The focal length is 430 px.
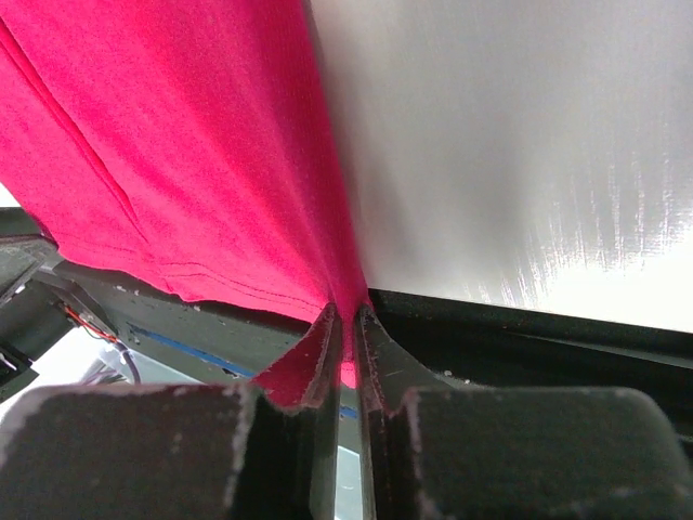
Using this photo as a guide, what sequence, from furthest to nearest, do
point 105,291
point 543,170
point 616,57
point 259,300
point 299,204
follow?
point 105,291 → point 259,300 → point 299,204 → point 543,170 → point 616,57

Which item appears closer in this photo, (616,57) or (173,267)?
(616,57)

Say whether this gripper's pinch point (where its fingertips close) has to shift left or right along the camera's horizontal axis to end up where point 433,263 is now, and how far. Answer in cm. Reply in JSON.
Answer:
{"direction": "right", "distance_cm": 2.9}

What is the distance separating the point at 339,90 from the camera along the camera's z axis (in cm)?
11.0

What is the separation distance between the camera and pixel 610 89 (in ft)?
0.255

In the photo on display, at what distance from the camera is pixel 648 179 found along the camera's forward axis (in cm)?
8.5

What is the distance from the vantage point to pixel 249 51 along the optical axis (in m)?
0.102

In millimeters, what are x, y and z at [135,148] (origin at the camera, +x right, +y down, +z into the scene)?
(-83, -43, 165)

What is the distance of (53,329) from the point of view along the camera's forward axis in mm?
430

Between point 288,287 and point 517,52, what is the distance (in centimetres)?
11.5

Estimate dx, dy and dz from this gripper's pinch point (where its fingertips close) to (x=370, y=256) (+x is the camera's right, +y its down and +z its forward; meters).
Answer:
(0.010, -0.017, 0.000)

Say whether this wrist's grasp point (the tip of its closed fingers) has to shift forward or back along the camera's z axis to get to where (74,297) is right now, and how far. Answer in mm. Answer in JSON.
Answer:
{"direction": "forward", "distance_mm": 244}

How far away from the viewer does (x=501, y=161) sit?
0.326 ft

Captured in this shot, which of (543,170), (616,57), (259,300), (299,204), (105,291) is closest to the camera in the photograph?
(616,57)

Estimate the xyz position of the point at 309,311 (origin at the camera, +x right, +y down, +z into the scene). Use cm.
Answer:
(-1.6, 2.2, 17.4)

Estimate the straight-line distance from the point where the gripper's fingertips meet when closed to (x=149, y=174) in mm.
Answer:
94

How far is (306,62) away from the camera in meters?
0.102

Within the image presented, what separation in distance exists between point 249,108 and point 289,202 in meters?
0.031

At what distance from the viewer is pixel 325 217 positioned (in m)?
0.130

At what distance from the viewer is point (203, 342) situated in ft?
0.949

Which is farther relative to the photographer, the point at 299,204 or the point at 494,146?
the point at 299,204

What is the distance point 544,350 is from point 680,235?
57 mm

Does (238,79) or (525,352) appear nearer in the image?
(238,79)

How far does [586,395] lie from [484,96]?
7.5cm

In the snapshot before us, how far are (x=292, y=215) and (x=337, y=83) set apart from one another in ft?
0.149

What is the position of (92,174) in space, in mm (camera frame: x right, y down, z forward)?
(-122, -39, 201)

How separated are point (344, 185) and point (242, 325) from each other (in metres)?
0.123
